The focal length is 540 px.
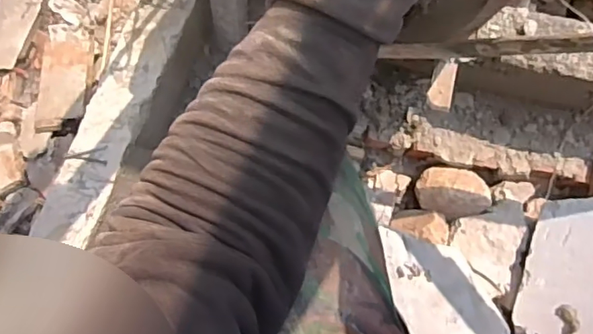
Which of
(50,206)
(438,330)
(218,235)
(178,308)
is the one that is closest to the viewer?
(178,308)

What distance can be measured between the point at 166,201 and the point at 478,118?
2.112 ft

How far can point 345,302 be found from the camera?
1.452 feet

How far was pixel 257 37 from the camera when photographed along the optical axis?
317mm

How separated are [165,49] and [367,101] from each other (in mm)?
323

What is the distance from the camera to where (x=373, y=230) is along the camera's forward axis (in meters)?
0.478

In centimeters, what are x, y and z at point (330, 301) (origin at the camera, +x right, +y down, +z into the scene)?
(2.5, 10.4, 43.1)

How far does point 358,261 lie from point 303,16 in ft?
0.747

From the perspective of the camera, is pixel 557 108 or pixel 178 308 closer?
pixel 178 308

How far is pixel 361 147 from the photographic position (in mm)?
868

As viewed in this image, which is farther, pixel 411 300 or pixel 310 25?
pixel 411 300

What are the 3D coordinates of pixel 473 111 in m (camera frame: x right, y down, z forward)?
(0.270, -0.087, 0.850)

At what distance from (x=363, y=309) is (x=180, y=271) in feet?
0.677

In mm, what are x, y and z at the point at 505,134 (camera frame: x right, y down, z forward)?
(318, -52, 854)

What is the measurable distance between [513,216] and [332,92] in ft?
1.968

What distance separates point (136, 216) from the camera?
32.7 centimetres

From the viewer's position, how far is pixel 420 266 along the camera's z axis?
76.8 cm

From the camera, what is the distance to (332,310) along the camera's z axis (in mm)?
432

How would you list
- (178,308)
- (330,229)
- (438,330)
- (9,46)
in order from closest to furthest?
(178,308), (330,229), (438,330), (9,46)

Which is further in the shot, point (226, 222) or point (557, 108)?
point (557, 108)

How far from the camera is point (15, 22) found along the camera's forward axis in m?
0.954

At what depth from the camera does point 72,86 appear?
905mm

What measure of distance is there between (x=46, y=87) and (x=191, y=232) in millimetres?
727
